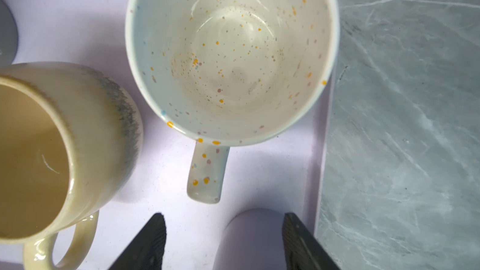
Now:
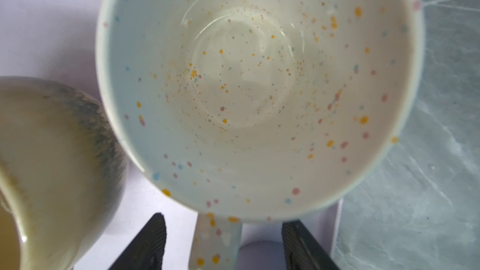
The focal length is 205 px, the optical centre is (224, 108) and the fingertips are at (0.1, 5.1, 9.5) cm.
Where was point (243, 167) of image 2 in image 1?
[229, 121]
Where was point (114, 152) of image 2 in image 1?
[132, 120]
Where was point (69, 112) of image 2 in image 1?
[100, 85]
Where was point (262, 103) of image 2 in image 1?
[252, 85]
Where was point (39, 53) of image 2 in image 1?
[72, 49]
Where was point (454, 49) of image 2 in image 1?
[418, 36]
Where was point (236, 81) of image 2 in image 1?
[230, 67]
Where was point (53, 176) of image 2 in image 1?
[90, 126]
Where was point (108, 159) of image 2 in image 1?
[128, 124]
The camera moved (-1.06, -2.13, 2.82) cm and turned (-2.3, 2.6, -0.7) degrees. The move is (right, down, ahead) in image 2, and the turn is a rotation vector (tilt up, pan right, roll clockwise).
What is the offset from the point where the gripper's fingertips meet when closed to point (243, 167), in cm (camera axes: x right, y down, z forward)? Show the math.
Match in image 1: (229, 121)
Lens distortion: small
With the camera's turn undone = (229, 121) rotated by (2.3, -2.6, 0.7) degrees = (220, 113)
Shift in y = 113 − 167 = -54 px
Pixels from centre = 113 − 108 = 5 px
Depth = (focal length × move down − pixels from centre × move ahead) ÷ shift = (205 × (-2.13) − 5 × 2.82) ÷ (-54) = (-436.65 − 14.1) ÷ (-54) = -450.75 ÷ (-54) = 8.3 cm
Right of the camera = (x − centre x) × depth ÷ focal length = (243 − 224) × 8.3 ÷ 205 = 0.8 cm
Down from the camera = (y − centre y) × depth ÷ focal length = (167 − 108) × 8.3 ÷ 205 = 2.4 cm
From the fingertips = (right, down, depth) − fingertips = (0.8, 2.4, 8.3) − (0.1, 5.1, 9.5) = (0.7, -2.7, -1.2) cm
Would closing now pinch that exact spot? no
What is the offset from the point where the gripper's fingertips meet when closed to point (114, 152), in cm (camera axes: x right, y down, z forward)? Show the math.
Match in image 1: (132, 120)
Lens distortion: small
With the camera's turn undone = (132, 120) rotated by (2.3, -2.6, 0.7) degrees = (121, 111)
Shift in y = 111 − 152 = -41 px
Pixels from centre = 111 − 108 = 3 px
Depth = (focal length × move down − pixels from centre × move ahead) ÷ shift = (205 × (-2.13) − 3 × 2.82) ÷ (-41) = (-436.65 − 8.46) ÷ (-41) = -445.11 ÷ (-41) = 10.9 cm
Right of the camera = (x − centre x) × depth ÷ focal length = (114 − 224) × 10.9 ÷ 205 = -5.8 cm
Down from the camera = (y − centre y) × depth ÷ focal length = (152 − 108) × 10.9 ÷ 205 = 2.3 cm
From the fingertips = (right, down, depth) − fingertips = (-5.8, 2.3, 10.9) − (0.1, 5.1, 9.5) = (-5.9, -2.8, 1.4) cm
Would closing now pinch that exact spot? no
